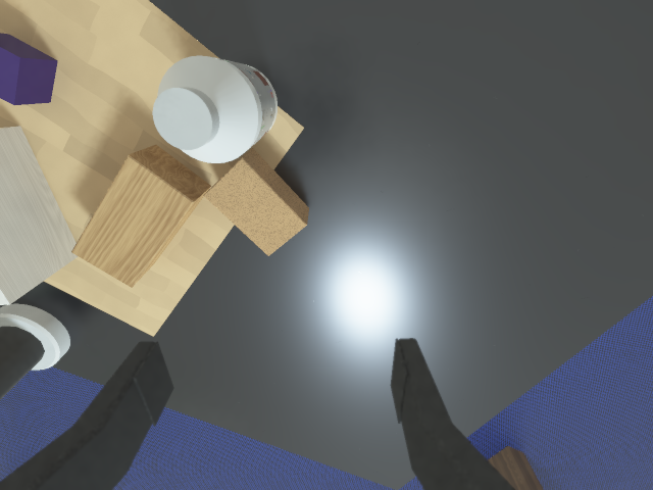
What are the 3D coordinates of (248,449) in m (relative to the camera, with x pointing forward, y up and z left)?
(1.979, -1.260, 0.481)

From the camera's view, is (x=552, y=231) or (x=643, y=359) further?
(x=643, y=359)

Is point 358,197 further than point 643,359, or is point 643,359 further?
point 643,359

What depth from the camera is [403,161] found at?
1.009ft

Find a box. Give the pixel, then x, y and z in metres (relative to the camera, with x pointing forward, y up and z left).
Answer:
[259,202], at (0.278, 0.037, 0.058)

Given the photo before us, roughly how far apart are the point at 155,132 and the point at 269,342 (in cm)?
26.9

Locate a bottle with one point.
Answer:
[213,107]

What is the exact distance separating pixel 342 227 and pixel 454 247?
0.125 m

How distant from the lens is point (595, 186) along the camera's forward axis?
319 mm

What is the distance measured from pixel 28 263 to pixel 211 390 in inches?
10.62

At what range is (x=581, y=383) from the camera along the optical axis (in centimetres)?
172.1

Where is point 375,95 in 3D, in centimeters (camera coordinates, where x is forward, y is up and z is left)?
(28.1, 13.1, -4.3)

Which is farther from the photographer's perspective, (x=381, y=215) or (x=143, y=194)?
(x=381, y=215)

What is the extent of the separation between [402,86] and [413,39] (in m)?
0.035

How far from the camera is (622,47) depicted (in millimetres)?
266

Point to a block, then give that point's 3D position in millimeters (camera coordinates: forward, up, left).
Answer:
(140,214), at (278, 26, 161)

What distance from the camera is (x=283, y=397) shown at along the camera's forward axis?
458 millimetres

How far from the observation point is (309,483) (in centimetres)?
214.9

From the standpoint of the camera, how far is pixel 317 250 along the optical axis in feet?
1.151

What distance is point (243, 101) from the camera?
19.1 cm

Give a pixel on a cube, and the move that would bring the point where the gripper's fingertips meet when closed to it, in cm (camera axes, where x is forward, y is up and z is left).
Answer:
[24, 72], offset (13.2, 17.3, 21.3)
